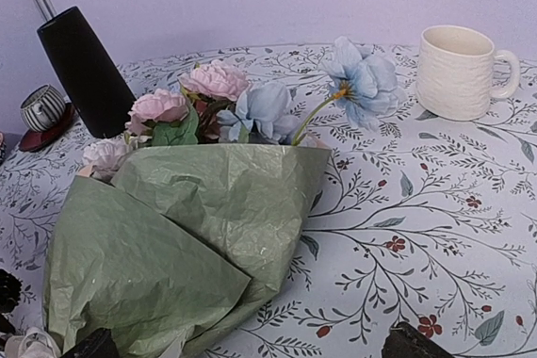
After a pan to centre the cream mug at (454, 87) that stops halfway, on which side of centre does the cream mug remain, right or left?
Right.
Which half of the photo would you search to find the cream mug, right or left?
Right.
